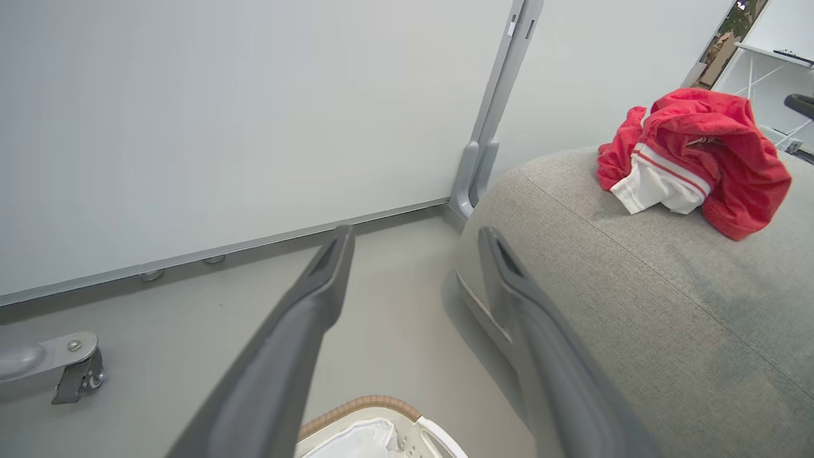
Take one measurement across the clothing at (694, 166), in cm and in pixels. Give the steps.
Actual size ~ 14.4 cm
Edges: (683, 213), (713, 91)
Apparent size = sqrt((713 - 683)**2 + (213 - 91)**2) = 126 px
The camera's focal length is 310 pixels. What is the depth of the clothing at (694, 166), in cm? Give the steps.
Distance = focal length * actual size / apparent size = 310 * 14.4 / 126 = 35.4 cm
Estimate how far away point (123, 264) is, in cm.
47.5
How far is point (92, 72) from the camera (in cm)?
32.5
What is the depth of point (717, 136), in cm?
30.7
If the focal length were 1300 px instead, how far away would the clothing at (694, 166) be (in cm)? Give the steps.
Distance = focal length * actual size / apparent size = 1300 * 14.4 / 126 = 148.6 cm
